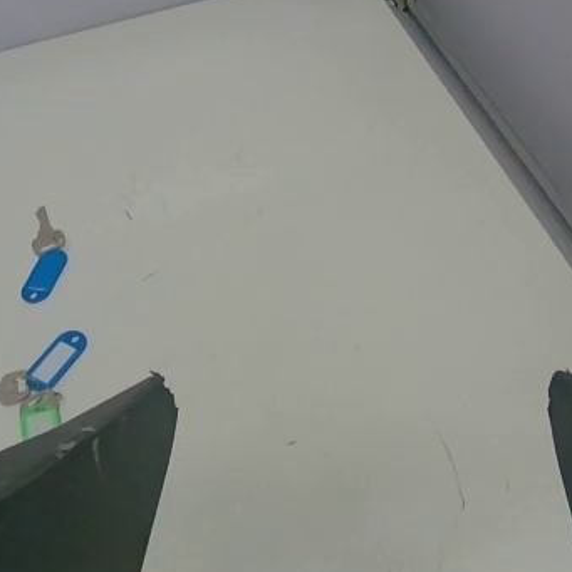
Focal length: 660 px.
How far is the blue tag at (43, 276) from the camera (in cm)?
50.6
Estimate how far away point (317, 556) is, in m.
0.36
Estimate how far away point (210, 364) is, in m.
0.43
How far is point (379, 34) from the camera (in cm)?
62.9
